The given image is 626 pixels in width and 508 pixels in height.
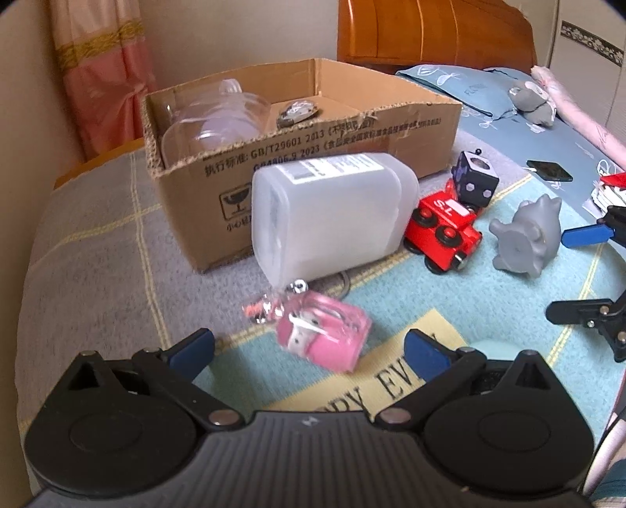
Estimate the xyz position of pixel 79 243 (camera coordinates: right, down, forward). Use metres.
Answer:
(-0.202, -0.017, 0.196)

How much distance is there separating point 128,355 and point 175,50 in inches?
39.29

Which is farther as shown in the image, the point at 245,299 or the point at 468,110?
the point at 468,110

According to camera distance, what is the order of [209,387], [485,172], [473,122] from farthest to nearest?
[473,122]
[485,172]
[209,387]

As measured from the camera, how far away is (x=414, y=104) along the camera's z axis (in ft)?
0.582

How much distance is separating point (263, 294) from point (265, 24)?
106.9 centimetres

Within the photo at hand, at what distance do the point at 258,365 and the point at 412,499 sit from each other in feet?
0.384

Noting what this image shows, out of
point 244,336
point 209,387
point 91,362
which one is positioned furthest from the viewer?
point 244,336

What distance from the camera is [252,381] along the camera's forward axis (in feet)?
0.450

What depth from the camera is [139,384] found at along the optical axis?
0.254ft

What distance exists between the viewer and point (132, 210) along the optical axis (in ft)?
0.737

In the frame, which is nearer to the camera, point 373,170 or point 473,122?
point 373,170

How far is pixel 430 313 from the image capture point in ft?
0.534

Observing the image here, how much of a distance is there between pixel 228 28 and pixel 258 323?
104.4 centimetres

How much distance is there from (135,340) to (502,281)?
0.808 ft

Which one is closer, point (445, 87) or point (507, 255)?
point (507, 255)

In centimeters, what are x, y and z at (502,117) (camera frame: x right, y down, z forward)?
(65.3, -49.0, 73.4)

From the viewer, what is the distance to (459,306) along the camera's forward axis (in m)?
0.165

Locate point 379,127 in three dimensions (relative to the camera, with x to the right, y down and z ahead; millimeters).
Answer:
(46, -90, 176)

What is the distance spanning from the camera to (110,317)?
0.155 meters

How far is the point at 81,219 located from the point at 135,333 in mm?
162

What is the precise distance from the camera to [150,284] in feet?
0.570

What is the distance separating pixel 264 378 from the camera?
5.45 inches
